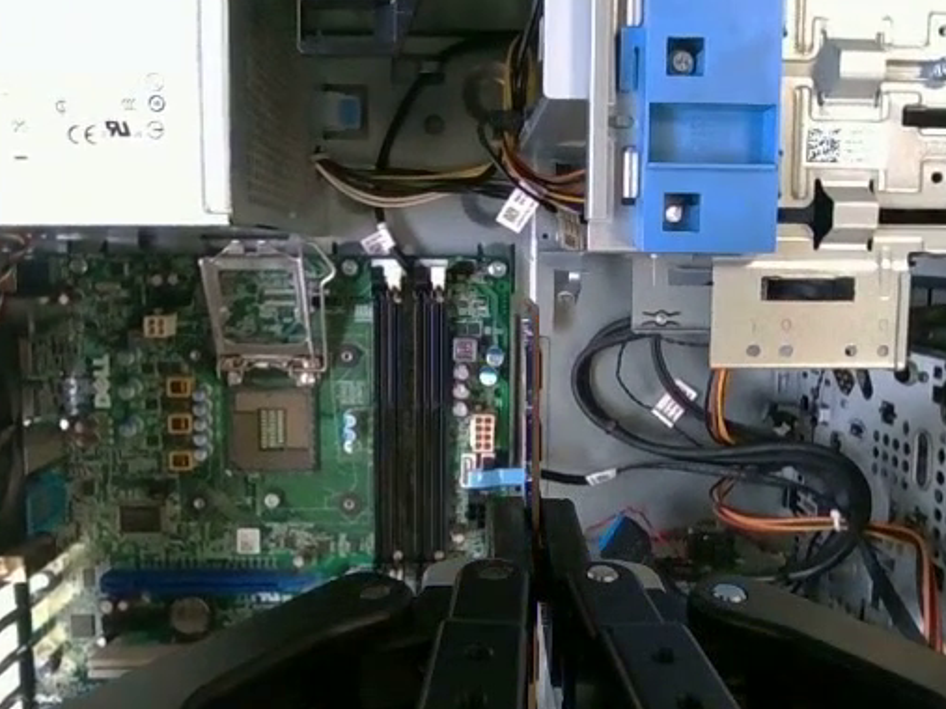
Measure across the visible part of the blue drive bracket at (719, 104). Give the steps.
True span ~ 4.1 cm
Edges: (634, 102), (778, 106)
Span in pixels = sqrt((778 - 634)**2 + (106 - 102)**2) = 144 px
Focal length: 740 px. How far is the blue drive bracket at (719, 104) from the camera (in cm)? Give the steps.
Distance from the camera = focal length * true span / span in pixels = 740 * 4.1 / 144 = 21.1 cm
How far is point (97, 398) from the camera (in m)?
0.362
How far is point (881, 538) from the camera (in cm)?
29.6
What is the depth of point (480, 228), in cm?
36.9
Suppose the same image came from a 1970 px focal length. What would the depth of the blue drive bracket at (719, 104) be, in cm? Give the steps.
Distance from the camera = focal length * true span / span in pixels = 1970 * 4.1 / 144 = 56.1 cm
